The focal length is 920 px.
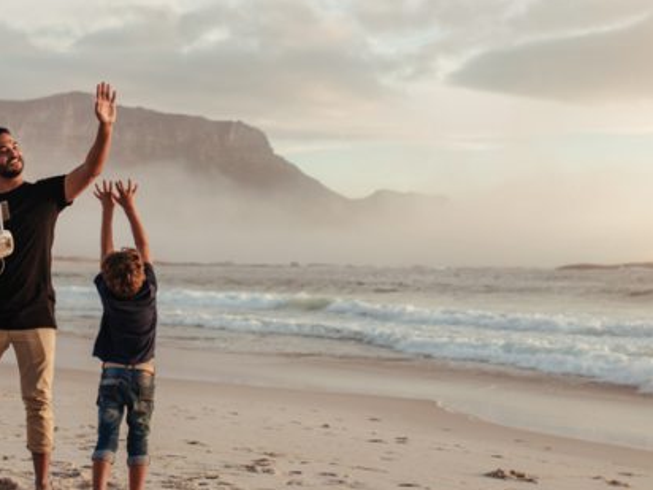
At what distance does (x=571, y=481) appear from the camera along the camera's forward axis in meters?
7.10

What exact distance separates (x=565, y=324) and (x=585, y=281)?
37451 mm

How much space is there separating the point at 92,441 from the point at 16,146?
3.23 m

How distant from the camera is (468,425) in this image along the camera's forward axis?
32.6 feet

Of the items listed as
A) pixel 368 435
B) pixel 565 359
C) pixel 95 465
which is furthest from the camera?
pixel 565 359

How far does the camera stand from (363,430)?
30.2ft

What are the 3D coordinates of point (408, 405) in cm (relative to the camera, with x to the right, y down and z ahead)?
(99, 194, 1131)

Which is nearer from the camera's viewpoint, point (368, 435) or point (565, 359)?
point (368, 435)

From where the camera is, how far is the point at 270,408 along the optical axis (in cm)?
1055

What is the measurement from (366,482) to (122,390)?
236 cm

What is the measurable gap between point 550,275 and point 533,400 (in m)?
66.1

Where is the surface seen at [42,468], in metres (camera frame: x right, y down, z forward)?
(-1.70, 1.33, 5.48)

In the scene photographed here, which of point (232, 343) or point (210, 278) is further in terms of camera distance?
point (210, 278)

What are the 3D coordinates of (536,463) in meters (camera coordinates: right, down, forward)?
(1.74, 1.81, 7.79)

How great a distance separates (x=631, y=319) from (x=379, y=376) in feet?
44.8

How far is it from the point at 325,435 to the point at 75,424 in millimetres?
2337

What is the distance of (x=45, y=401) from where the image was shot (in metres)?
5.46

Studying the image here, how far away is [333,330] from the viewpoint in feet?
73.9

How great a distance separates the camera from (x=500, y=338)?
2032 cm

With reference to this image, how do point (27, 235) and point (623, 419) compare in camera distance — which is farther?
point (623, 419)

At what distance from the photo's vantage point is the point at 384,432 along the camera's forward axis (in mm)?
9161

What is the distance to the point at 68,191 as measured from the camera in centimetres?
518

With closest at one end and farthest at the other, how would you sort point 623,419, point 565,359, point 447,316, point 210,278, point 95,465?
point 95,465 → point 623,419 → point 565,359 → point 447,316 → point 210,278
